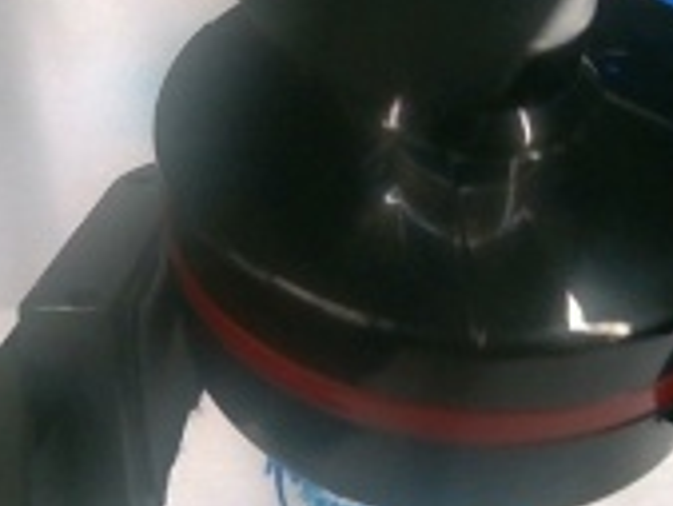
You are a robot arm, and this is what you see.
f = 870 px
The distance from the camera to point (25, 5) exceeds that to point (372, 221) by one hundred fifty-eight millimetres.
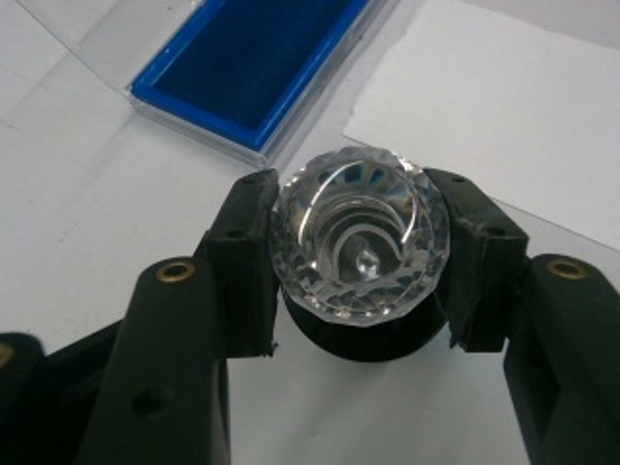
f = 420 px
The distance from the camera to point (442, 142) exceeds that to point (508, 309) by one hundred twelve millimetres.
